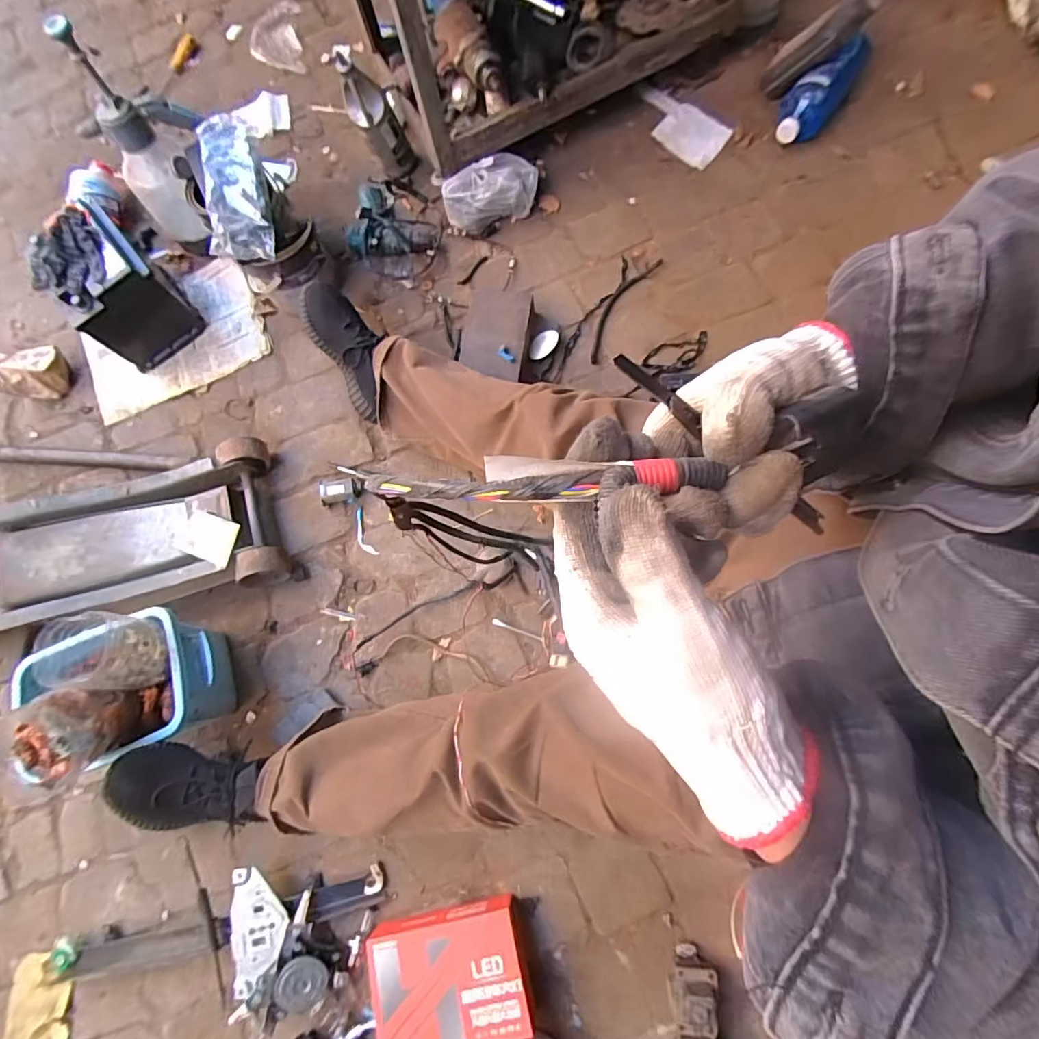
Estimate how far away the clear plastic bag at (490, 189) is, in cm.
105.0
